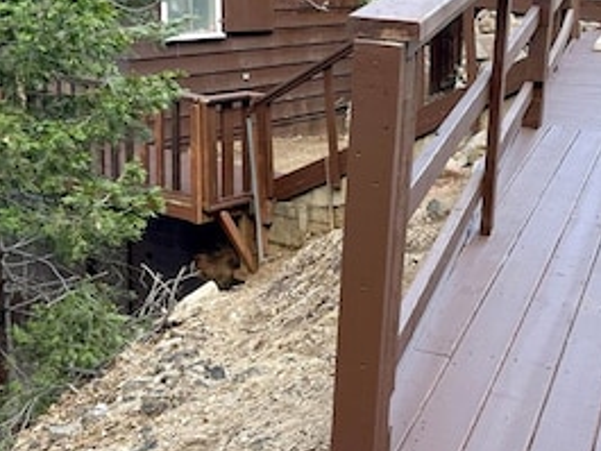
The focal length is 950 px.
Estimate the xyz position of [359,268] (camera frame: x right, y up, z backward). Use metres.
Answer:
(0.10, -0.07, -1.58)

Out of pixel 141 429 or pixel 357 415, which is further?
pixel 141 429

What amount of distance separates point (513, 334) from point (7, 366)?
3847 millimetres

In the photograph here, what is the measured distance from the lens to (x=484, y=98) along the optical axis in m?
2.48

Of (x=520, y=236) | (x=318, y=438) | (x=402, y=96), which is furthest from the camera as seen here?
(x=520, y=236)

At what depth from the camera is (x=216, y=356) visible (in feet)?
12.8

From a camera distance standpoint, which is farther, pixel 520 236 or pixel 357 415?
pixel 520 236

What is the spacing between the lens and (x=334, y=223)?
23.3 ft

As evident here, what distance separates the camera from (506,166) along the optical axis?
3.59 m

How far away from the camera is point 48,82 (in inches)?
214

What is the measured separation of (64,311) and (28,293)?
695mm

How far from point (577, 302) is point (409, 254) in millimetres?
1171

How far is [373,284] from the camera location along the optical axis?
158cm

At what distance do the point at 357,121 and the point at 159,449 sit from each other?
1660 mm

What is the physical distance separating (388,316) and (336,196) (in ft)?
17.8

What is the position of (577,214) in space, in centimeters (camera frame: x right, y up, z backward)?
(95, 4, -319)

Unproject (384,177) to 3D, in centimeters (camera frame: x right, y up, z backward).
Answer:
(14, 8, -152)

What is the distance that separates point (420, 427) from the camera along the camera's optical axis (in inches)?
80.5

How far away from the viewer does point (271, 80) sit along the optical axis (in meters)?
11.1

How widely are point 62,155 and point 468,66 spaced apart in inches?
92.0

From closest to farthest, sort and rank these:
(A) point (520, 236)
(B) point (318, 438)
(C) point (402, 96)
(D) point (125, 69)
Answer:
(C) point (402, 96) < (B) point (318, 438) < (A) point (520, 236) < (D) point (125, 69)

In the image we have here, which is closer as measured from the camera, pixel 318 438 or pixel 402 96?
pixel 402 96

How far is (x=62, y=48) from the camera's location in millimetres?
5104
